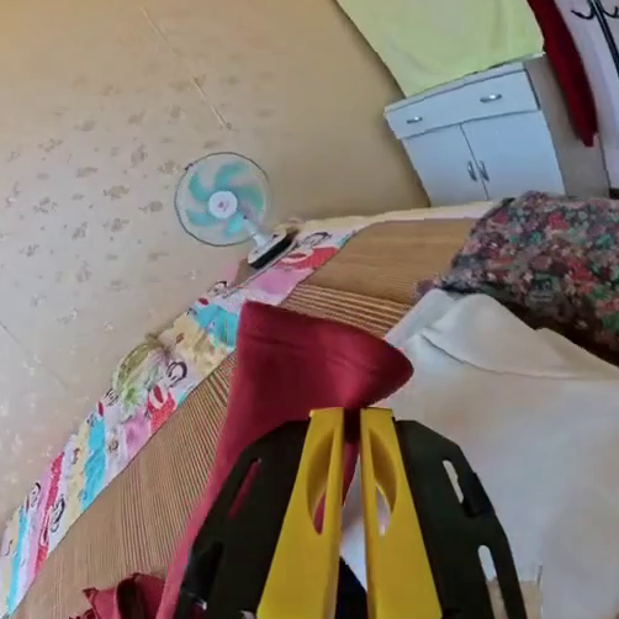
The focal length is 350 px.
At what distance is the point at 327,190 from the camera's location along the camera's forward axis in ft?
7.764

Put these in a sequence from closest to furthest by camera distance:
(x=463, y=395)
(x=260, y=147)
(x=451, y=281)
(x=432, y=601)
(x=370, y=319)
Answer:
(x=432, y=601) < (x=463, y=395) < (x=451, y=281) < (x=370, y=319) < (x=260, y=147)

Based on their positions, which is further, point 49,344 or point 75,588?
point 49,344

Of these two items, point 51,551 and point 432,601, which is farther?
point 51,551

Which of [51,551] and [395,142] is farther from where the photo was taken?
[395,142]

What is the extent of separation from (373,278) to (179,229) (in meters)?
1.443

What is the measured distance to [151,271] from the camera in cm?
198.2

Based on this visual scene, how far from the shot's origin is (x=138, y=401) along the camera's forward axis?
4.825 feet

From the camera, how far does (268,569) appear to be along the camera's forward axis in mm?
57

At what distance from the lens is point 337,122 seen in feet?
7.657

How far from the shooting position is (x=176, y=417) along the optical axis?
43.29 inches

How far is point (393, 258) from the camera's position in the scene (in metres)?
1.020

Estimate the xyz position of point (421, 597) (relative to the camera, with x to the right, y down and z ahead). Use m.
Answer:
(0.021, 0.054, 0.048)

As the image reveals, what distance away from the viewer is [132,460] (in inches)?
42.76

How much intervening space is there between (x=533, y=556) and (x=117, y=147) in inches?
92.70

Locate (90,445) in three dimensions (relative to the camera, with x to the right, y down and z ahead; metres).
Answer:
(-1.145, 0.606, 1.499)

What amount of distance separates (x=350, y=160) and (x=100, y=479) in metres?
2.376

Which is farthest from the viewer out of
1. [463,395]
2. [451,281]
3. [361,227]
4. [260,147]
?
[260,147]

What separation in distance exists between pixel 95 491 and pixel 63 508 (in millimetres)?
327

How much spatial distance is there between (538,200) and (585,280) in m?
0.359

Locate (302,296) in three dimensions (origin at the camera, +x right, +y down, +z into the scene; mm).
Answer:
(-23, -45, 1195)

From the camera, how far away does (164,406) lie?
4.121 feet

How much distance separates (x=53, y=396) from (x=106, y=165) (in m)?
1.361
